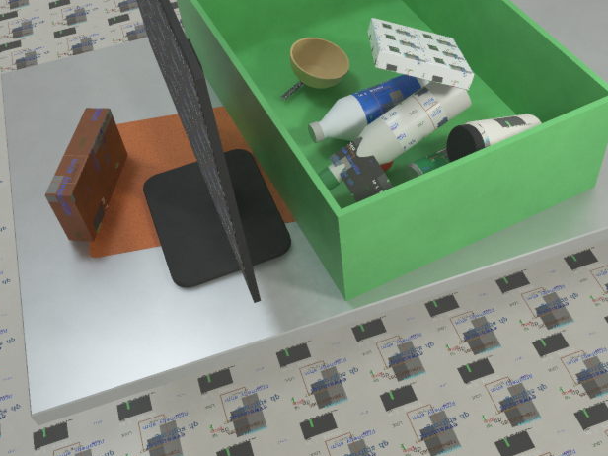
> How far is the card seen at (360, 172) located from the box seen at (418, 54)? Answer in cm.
The distance is about 17.6 cm.
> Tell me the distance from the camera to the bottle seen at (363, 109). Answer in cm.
Roughly 112.1 cm.
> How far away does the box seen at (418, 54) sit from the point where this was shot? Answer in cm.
The box seen at (418, 54) sits about 98.9 cm away.
